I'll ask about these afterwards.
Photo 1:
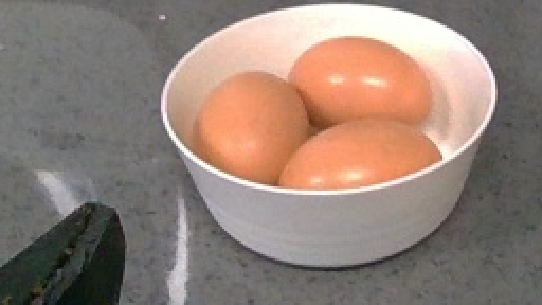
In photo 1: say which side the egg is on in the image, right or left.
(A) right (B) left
A
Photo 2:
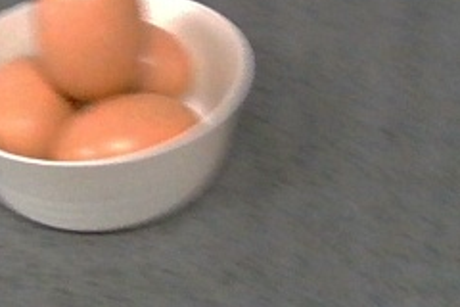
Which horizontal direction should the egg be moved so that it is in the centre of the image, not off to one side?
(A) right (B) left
A
